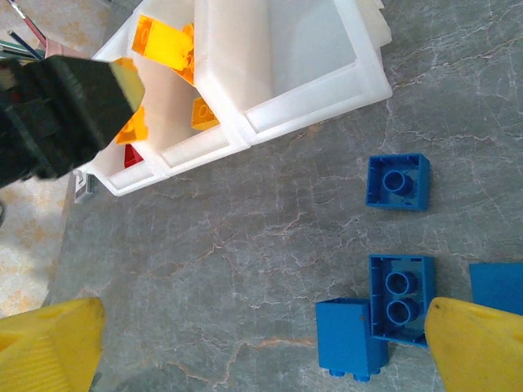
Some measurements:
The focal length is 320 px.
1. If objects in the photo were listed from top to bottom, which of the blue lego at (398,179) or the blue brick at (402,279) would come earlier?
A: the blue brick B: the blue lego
B
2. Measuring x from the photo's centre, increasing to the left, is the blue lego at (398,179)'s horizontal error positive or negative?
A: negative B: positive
A
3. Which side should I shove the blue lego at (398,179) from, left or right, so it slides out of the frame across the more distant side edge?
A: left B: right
B
